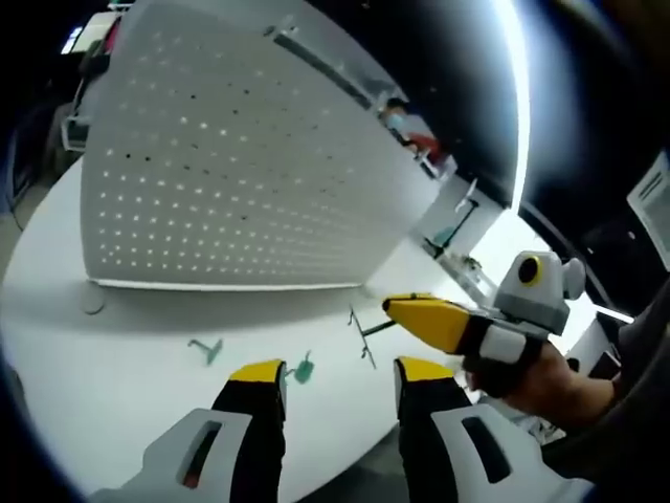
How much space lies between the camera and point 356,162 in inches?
13.35

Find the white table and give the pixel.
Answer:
(116,356)

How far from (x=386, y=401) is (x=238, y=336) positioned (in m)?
0.30

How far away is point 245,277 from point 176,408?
259mm

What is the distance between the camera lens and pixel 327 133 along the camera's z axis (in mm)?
271

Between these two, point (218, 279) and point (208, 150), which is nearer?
point (208, 150)

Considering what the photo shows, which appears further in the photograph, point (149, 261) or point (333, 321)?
point (333, 321)

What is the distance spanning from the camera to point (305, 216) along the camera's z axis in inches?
14.26

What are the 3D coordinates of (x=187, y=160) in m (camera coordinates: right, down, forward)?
(-0.168, -0.107, 0.191)

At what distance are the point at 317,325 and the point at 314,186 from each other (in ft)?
0.91

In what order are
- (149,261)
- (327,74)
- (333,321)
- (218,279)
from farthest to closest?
1. (327,74)
2. (333,321)
3. (218,279)
4. (149,261)

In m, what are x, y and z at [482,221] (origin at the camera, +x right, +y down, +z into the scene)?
(3.390, -0.815, 4.423)

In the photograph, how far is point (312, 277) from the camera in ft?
1.66

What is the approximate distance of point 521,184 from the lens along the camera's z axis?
2755 millimetres

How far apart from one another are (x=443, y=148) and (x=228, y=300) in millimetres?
4987

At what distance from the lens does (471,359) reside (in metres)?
0.12

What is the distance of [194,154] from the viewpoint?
19.1cm

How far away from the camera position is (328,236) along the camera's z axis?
43.3cm
